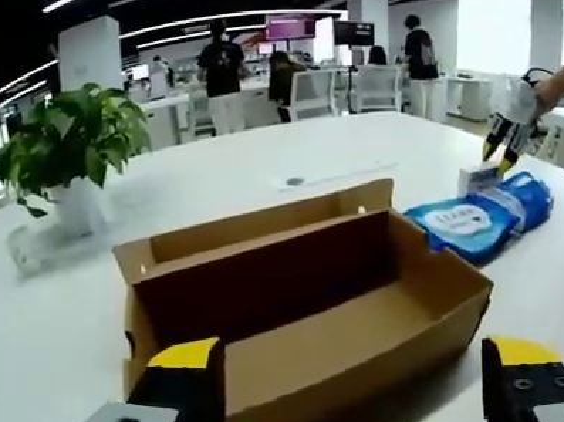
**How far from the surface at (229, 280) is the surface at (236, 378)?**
Roughly 3.8 inches.

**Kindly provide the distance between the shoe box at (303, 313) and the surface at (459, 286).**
I get 6.6 inches.

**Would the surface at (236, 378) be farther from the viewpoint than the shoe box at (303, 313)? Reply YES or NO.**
NO

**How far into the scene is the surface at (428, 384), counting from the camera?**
The depth is 8.3 inches.

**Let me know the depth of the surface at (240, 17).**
221.9 inches, roughly.

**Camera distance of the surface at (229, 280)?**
That's 11.3 inches.

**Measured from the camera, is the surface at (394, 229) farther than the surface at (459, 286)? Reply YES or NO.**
YES

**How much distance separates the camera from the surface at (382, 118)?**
About 44.8 inches from the camera.

